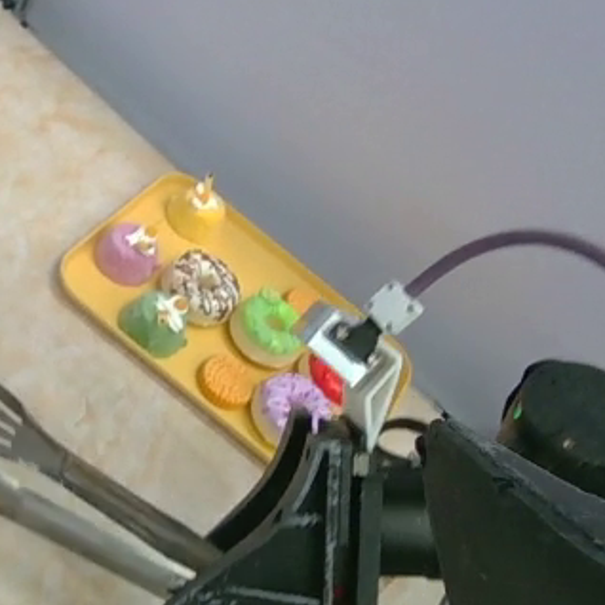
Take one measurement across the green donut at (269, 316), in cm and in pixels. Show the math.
Actual span ≈ 6.3 cm
Edges: (247, 298), (298, 349)
Span in the image = sqrt((298 - 247)^2 + (349 - 298)^2) = 72 px
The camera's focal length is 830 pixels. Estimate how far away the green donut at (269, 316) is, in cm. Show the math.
Distance from the camera = focal length * actual span / span in the image = 830 * 6.3 / 72 = 72.6 cm
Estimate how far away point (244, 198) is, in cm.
87.9
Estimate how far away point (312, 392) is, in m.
0.691
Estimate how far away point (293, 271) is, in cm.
81.5
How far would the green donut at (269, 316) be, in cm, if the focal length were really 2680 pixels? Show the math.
Distance from the camera = focal length * actual span / span in the image = 2680 * 6.3 / 72 = 234.5 cm
